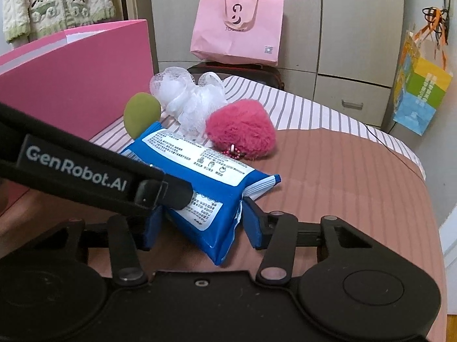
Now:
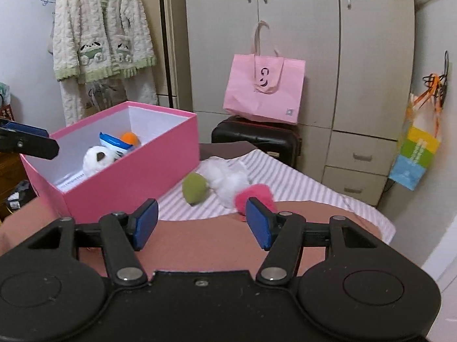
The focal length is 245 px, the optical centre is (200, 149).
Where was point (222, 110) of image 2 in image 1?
[190, 56]
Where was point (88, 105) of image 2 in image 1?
hidden
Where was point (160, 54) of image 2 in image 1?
[119, 5]
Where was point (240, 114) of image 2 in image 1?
[210, 58]
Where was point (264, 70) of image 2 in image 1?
[236, 6]
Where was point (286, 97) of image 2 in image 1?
[263, 33]
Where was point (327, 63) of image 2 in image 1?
[309, 0]
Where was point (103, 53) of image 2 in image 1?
[55, 7]
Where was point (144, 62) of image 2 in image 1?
[102, 14]
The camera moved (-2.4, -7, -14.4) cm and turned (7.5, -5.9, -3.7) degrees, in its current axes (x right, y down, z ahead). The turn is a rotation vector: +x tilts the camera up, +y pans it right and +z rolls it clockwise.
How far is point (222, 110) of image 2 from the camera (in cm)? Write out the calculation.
In image 1: (190, 56)
Lens distortion: too large to triangulate
Depth ≈ 119.5 cm
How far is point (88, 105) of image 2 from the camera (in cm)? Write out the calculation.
In image 1: hidden, so can't triangulate
Depth ≈ 159.8 cm
